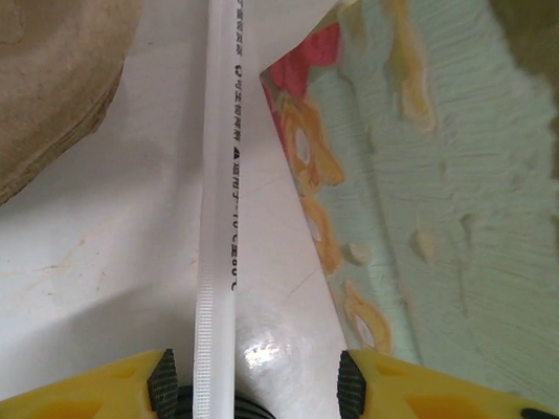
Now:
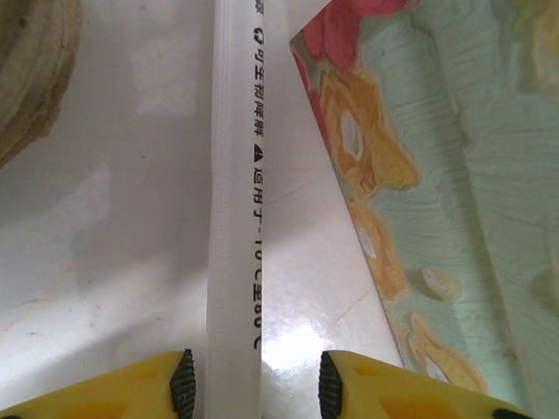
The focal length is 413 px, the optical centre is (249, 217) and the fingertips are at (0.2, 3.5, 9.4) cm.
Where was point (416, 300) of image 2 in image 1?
[346, 269]
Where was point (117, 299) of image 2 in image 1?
[119, 267]
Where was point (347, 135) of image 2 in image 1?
[299, 146]
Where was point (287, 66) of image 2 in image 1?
[257, 92]
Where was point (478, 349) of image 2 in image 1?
[384, 300]
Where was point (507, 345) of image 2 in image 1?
[401, 296]
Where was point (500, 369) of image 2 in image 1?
[398, 313]
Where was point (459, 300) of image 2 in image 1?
[371, 263]
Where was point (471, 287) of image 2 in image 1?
[378, 254]
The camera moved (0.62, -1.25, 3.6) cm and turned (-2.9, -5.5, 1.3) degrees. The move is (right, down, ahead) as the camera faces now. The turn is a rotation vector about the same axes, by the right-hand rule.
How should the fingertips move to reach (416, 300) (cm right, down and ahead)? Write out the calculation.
In image 1: (346, 269)
Lens distortion: small
With the camera's turn undone = (346, 269) rotated by (2.9, 5.5, -1.3) degrees = (389, 246)
Disparity in y = 246 - 300 = -54 px
Pixels from centre = 246 - 217 = 29 px
Depth = (focal length * move down - pixels from centre * move ahead) / disparity = (413 * (-1.25) - 29 * 3.6) / (-54) = (-516.25 - 104.4) / (-54) = -620.65 / (-54) = 11.5 cm
Right of the camera = (x - centre x) * depth / focal length = (416 - 249) * 11.5 / 413 = 4.7 cm
Down from the camera = (y - centre y) * depth / focal length = (300 - 217) * 11.5 / 413 = 2.3 cm
From the fingertips = (right, down, depth) - fingertips = (4.7, 2.3, 11.5) - (0.2, 3.5, 9.4) = (4.5, -1.2, 2.1) cm
Would closing now pinch that exact spot? no
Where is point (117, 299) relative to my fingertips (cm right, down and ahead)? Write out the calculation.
In image 1: (119, 267)
Lens distortion: small
With the camera's turn undone = (119, 267) rotated by (2.9, 5.5, -1.3) degrees = (163, 247)
Disparity in y = 247 - 299 = -52 px
Pixels from centre = 247 - 217 = 30 px
Depth = (focal length * move down - pixels from centre * move ahead) / disparity = (413 * (-1.25) - 30 * 3.6) / (-52) = (-516.25 - 108) / (-52) = -624.25 / (-52) = 12.0 cm
Right of the camera = (x - centre x) * depth / focal length = (117 - 249) * 12.0 / 413 = -3.8 cm
Down from the camera = (y - centre y) * depth / focal length = (299 - 217) * 12.0 / 413 = 2.4 cm
From the fingertips = (right, down, depth) - fingertips = (-3.8, 2.4, 12.0) - (0.2, 3.5, 9.4) = (-4.0, -1.1, 2.6) cm
Would closing now pinch that exact spot? no
